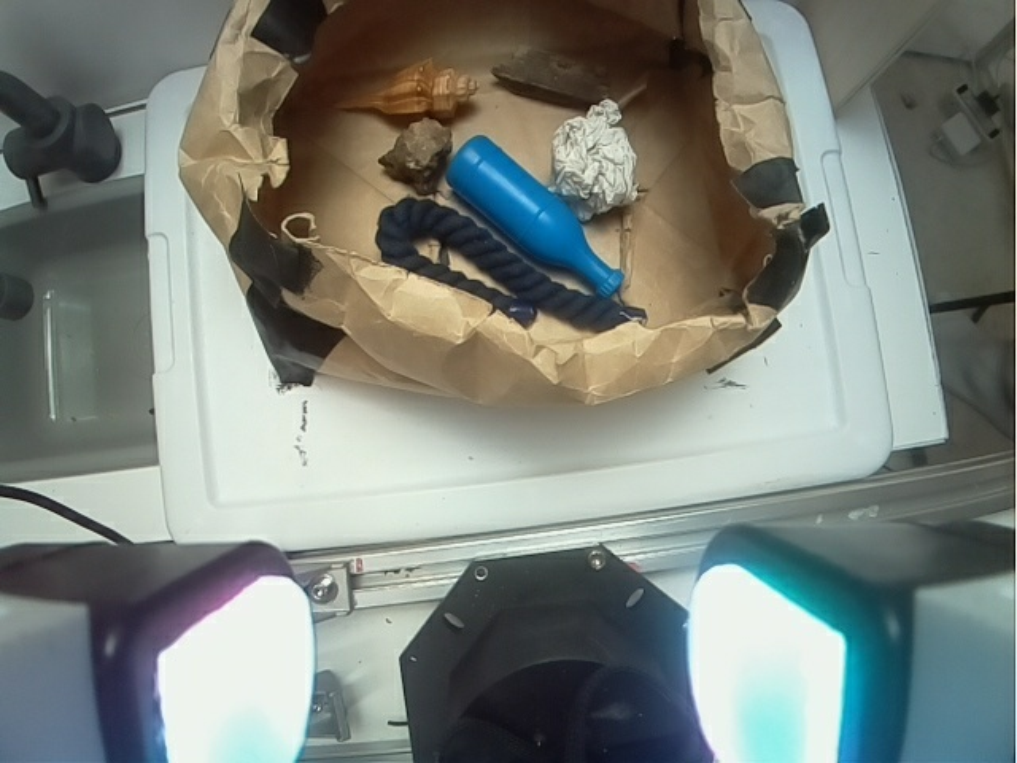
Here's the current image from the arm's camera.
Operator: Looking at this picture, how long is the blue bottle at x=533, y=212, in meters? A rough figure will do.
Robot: 0.11 m, roughly.
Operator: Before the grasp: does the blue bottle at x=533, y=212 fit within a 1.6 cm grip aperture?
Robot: No.
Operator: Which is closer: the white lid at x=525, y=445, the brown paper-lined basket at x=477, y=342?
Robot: Pretty sure it's the brown paper-lined basket.
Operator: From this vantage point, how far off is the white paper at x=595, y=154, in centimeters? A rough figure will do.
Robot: Looks like 27 cm.
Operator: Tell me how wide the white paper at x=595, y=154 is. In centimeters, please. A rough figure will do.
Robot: About 4 cm, judging by the image.
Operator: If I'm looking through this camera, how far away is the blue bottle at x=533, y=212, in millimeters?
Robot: It's roughly 277 mm from the lens.
